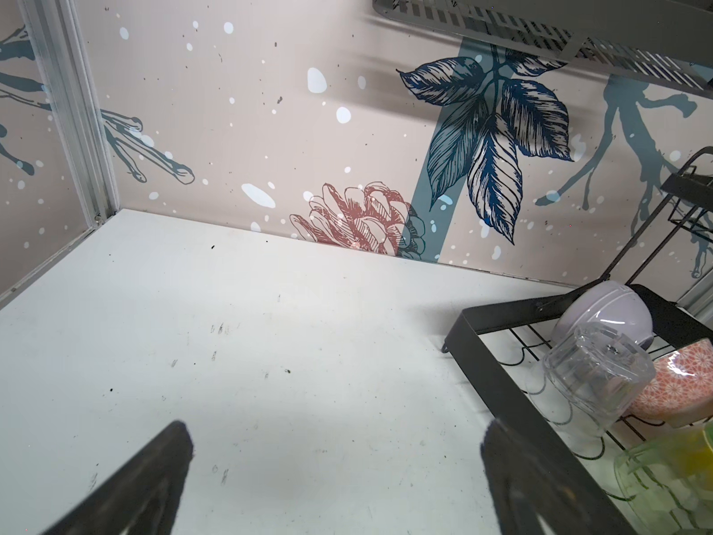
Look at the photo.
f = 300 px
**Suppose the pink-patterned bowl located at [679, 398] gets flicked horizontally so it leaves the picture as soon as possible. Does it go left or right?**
right

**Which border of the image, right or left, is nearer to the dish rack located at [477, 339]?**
right

